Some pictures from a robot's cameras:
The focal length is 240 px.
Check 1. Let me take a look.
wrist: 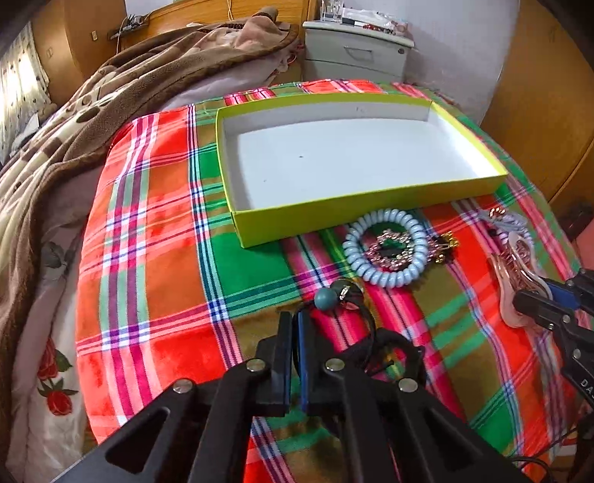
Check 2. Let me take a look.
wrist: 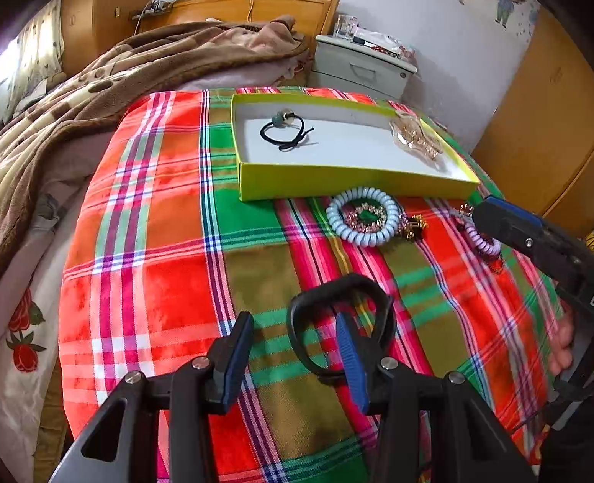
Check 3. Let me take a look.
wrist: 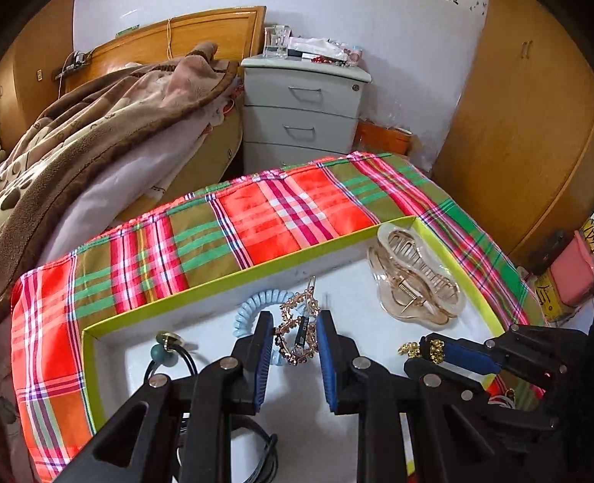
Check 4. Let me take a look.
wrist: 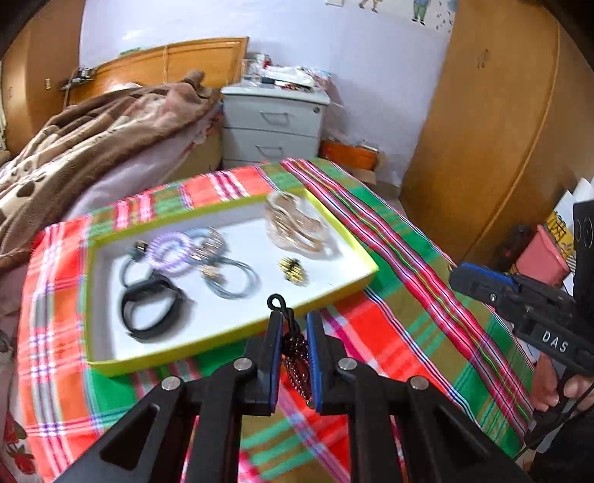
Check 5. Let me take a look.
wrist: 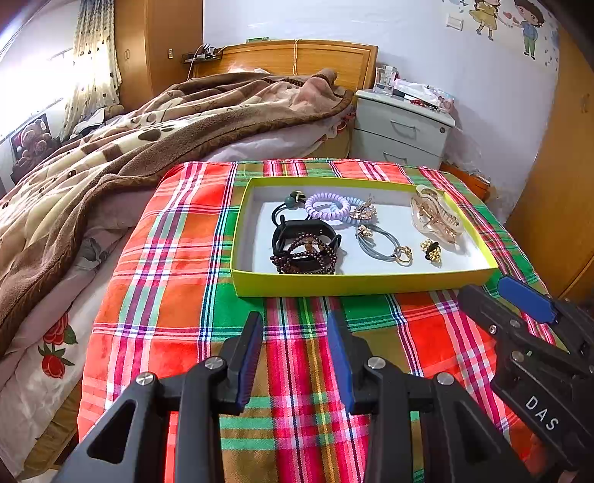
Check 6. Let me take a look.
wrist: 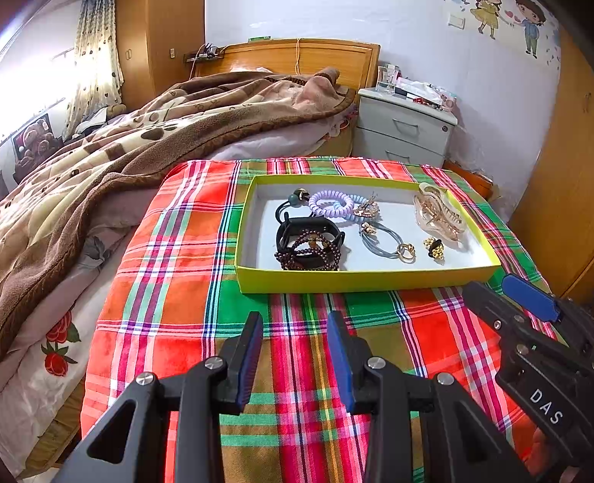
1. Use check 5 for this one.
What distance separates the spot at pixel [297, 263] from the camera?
205 millimeters, roughly.
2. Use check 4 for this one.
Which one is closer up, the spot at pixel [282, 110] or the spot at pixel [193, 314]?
the spot at pixel [193, 314]
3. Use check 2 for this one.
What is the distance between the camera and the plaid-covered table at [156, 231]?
About 141 millimeters from the camera.
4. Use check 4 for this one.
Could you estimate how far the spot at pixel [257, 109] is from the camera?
Maybe 773 millimeters.
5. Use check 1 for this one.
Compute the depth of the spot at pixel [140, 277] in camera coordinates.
Around 134 millimeters.
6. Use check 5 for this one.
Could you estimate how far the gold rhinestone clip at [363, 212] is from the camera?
Maybe 260 millimeters.
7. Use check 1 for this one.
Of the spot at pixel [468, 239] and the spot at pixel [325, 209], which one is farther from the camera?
My answer is the spot at pixel [468, 239].
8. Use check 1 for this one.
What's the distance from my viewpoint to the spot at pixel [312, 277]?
I'd estimate 140 millimeters.
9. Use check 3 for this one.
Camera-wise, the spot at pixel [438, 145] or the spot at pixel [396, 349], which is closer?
The spot at pixel [396, 349].
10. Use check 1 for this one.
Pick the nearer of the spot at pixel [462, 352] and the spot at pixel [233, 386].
The spot at pixel [233, 386] is closer to the camera.
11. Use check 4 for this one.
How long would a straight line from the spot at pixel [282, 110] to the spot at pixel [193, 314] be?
About 805 millimeters.
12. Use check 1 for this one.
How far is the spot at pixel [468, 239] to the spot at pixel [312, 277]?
Best guess: 140 millimeters.
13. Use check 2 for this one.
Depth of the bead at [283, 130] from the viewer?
About 242 millimeters from the camera.
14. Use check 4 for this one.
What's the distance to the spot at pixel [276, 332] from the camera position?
About 97 millimeters.
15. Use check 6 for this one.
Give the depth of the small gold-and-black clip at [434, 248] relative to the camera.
Depth: 229 millimeters.
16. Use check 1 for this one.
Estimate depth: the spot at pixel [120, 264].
138 millimeters, roughly.
